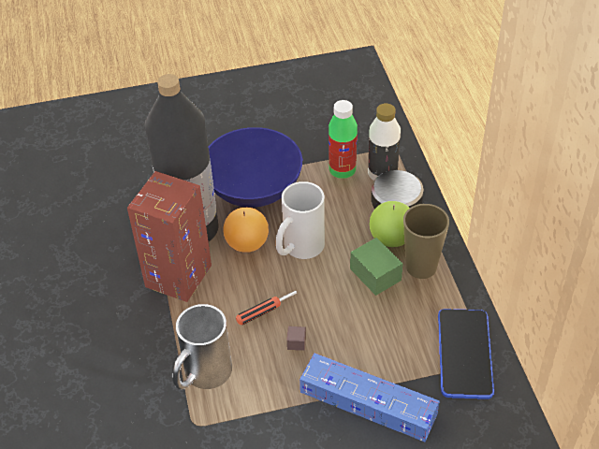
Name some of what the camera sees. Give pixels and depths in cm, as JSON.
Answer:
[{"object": "cube", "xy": [296, 338], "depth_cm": 144.4}, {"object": "bowl", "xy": [254, 166], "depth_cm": 170.9}]

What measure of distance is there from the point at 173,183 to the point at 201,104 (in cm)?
42.6

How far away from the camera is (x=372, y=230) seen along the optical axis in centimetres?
156.5

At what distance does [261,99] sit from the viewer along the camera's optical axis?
183.5 cm

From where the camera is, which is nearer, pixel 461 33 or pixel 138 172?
pixel 138 172

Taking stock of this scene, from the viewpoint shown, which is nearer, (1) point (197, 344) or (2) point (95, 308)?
(1) point (197, 344)

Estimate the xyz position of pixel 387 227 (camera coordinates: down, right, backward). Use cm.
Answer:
(0.5, 13.6, -154.1)

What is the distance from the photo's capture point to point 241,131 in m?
1.692

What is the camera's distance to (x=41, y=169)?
1.728m

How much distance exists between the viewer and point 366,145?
1.747 metres

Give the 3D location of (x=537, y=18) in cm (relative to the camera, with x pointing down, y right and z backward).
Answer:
(-37.6, 43.4, -180.6)

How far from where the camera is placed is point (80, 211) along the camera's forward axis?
1659 mm

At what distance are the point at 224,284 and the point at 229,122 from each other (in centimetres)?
37.6

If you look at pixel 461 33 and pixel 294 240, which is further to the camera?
pixel 461 33

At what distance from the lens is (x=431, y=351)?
57.22 inches

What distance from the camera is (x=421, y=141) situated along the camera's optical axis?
3012 millimetres

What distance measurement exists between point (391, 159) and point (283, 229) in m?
0.257

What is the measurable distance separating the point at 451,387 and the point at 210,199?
469 millimetres
